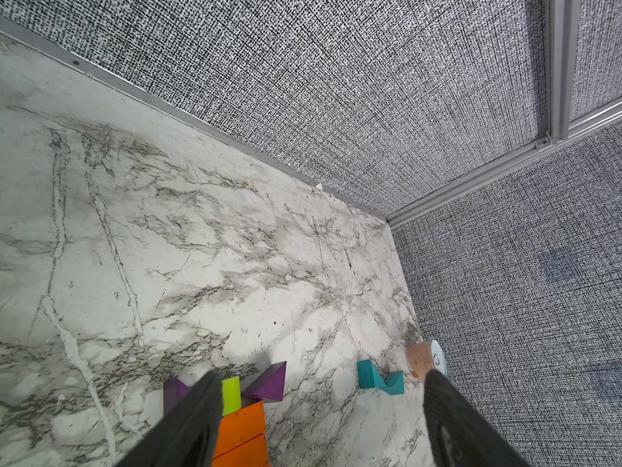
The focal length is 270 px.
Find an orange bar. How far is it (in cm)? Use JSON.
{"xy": [243, 424], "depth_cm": 28.2}
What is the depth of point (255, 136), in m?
0.48
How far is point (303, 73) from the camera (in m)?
0.41
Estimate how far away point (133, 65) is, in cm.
34.0
